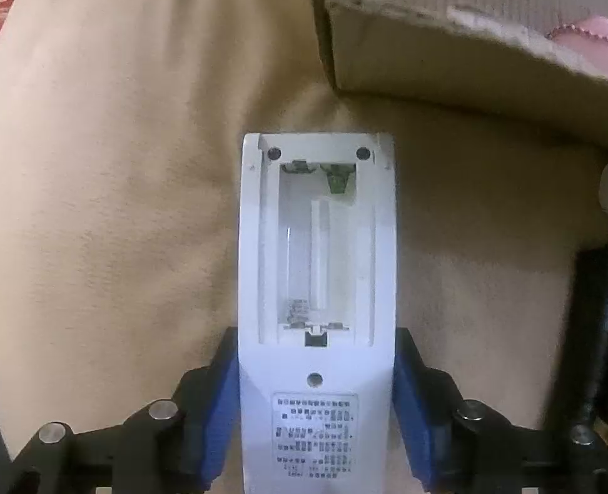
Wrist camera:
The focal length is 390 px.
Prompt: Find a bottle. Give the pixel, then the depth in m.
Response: bottle not found

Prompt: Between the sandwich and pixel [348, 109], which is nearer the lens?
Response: not in frame

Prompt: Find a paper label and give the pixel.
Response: [315, 436]

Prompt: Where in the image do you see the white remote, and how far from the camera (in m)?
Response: [318, 328], 0.104 m

